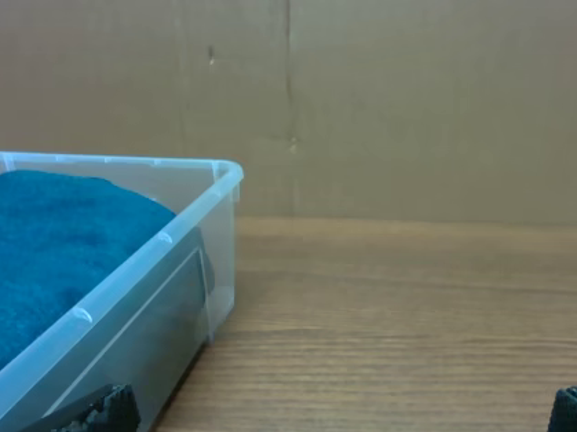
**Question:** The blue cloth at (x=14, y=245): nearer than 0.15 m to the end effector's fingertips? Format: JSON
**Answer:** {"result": false}

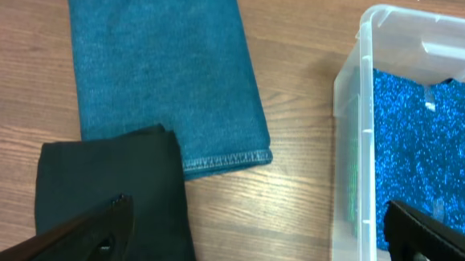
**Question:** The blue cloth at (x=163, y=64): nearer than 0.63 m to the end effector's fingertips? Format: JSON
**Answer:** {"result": true}

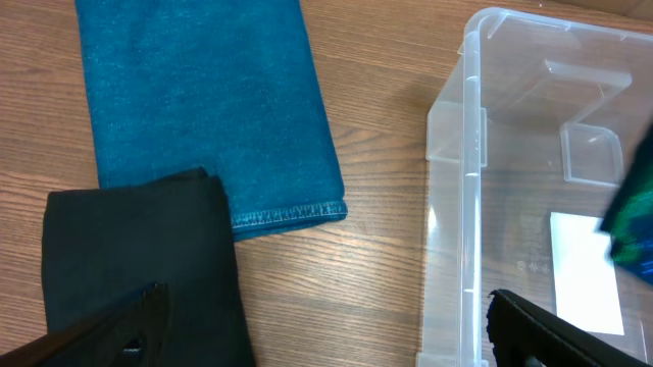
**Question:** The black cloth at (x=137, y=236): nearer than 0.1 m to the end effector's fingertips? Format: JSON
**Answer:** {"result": false}

